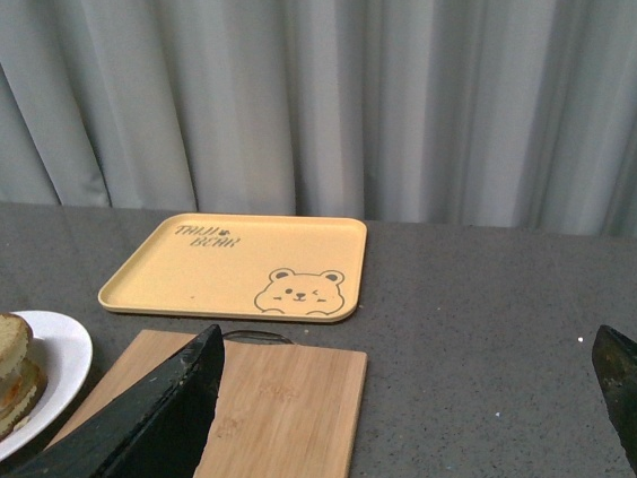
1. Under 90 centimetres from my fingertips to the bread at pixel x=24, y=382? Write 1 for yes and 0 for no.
1
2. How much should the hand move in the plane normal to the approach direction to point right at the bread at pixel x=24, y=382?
left by 31.2 centimetres, then down by 24.5 centimetres
